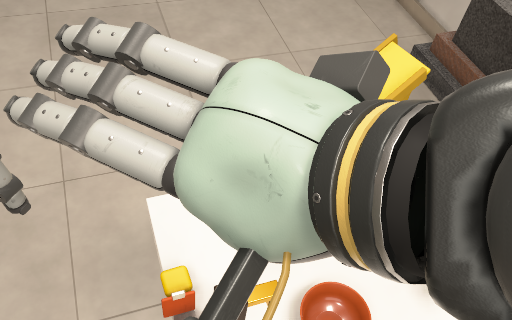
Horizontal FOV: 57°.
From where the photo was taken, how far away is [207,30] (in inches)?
102.14

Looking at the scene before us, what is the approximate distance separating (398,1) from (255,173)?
312.6cm

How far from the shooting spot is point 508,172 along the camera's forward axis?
0.361 feet

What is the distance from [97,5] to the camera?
8.699 feet

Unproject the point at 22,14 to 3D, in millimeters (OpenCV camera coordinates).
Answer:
(-1253, -781, 2531)

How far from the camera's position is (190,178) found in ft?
0.563

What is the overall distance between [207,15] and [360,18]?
35.88 inches

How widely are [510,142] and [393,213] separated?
3.5cm

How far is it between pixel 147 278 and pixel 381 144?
1591mm

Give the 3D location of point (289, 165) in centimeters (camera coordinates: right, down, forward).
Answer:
(1.1, 0.2, 15.7)

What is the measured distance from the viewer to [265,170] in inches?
6.31

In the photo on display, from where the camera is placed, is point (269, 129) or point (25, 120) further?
point (25, 120)

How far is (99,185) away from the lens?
185.1 centimetres

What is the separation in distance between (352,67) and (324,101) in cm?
3.7

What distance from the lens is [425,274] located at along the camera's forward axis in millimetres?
137

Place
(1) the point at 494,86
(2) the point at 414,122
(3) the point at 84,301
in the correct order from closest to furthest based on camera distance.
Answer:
(1) the point at 494,86
(2) the point at 414,122
(3) the point at 84,301

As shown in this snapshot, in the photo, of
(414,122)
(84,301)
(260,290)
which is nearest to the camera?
(414,122)

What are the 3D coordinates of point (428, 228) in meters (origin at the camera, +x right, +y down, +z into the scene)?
(0.049, 0.019, 0.134)

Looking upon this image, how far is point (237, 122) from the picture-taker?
0.163 metres

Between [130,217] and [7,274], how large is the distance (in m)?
0.441

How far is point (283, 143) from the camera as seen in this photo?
0.157 m

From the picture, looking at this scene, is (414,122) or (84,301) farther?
(84,301)

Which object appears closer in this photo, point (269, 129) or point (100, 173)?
point (269, 129)
